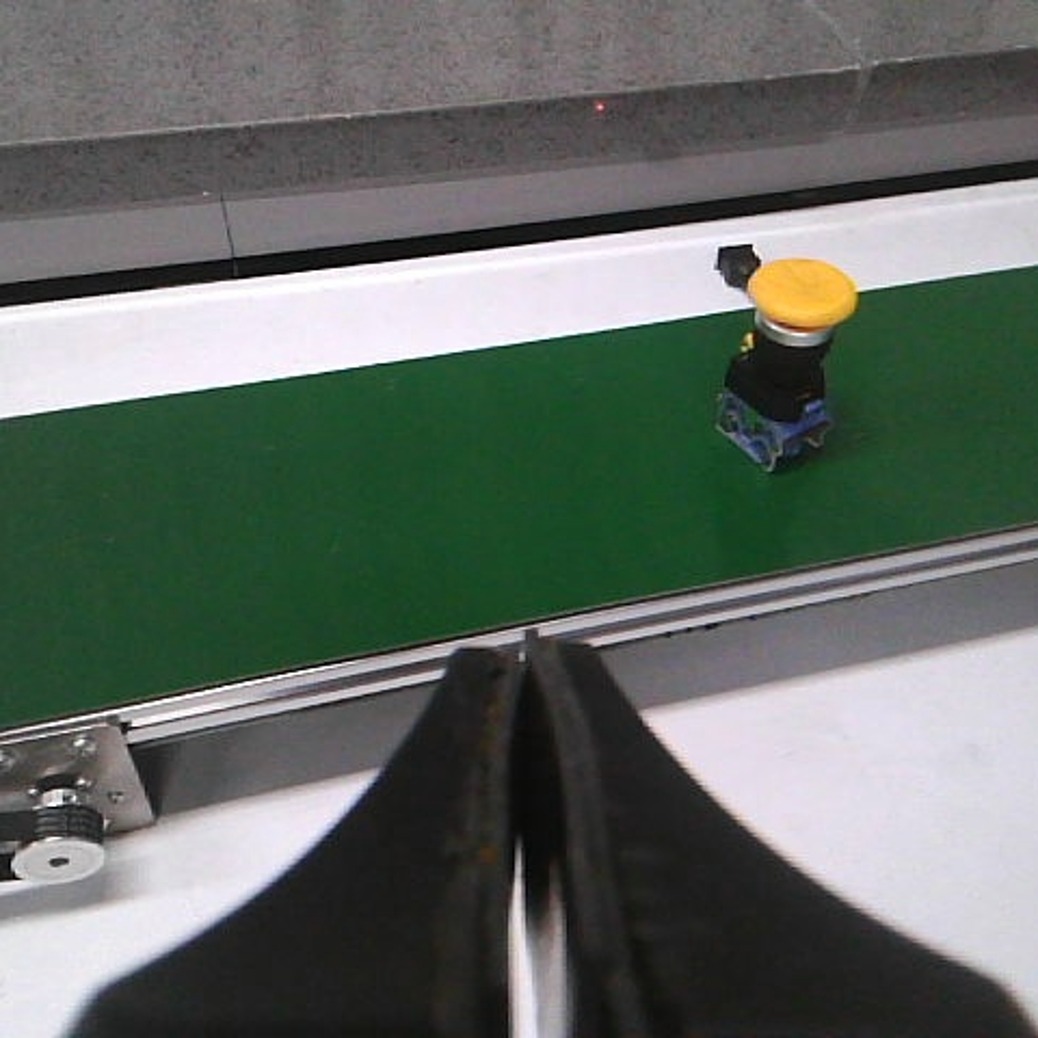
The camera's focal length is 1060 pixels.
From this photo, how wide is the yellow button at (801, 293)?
roughly 3.6 centimeters

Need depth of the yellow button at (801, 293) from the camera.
roughly 37.4 centimeters

